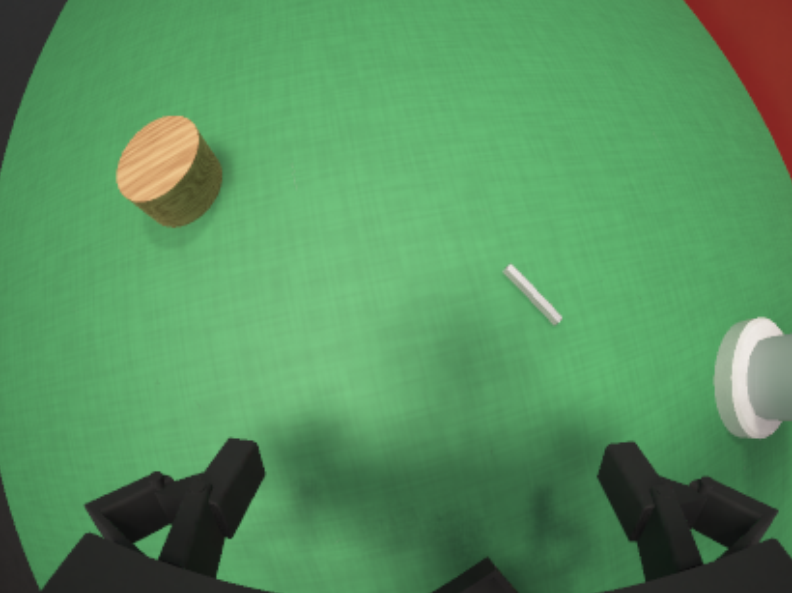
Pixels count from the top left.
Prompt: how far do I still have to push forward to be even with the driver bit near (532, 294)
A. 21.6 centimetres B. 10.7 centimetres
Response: B. 10.7 centimetres

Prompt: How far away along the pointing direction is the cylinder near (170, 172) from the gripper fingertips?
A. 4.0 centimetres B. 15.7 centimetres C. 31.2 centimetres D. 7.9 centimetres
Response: D. 7.9 centimetres

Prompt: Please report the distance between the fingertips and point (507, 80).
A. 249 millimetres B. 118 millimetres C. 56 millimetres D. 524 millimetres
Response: A. 249 millimetres

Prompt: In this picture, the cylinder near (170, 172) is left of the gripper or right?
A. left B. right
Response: A. left

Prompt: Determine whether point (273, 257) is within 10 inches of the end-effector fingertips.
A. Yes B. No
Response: A. Yes

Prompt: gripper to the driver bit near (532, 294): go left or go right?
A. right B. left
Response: A. right

